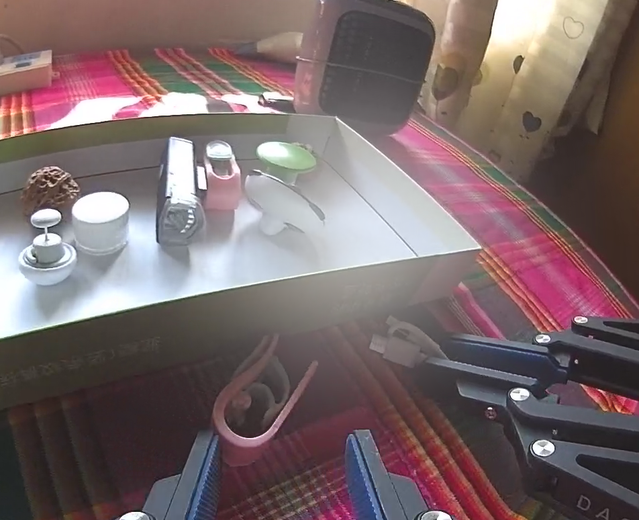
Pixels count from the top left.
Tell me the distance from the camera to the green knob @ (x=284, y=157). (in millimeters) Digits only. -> 221
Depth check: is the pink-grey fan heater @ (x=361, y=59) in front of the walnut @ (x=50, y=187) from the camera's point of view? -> Nope
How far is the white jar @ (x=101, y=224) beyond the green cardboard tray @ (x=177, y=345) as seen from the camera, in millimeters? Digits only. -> 28
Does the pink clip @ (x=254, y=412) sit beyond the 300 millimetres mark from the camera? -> Nope
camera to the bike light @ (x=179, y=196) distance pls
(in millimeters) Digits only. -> 174
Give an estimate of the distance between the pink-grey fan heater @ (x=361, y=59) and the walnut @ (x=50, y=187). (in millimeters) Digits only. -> 261
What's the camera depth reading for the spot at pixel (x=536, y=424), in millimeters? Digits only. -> 115
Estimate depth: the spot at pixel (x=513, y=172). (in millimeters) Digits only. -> 932
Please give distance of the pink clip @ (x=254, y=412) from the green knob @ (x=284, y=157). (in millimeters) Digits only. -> 140
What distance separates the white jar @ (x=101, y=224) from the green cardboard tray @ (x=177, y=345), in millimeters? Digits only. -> 70
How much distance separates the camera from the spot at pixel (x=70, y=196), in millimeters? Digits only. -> 171
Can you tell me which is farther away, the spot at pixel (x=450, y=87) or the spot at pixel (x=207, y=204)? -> spot at pixel (x=450, y=87)
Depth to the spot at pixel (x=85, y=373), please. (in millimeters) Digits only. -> 115
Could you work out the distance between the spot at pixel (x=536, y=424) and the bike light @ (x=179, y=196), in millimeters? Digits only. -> 166
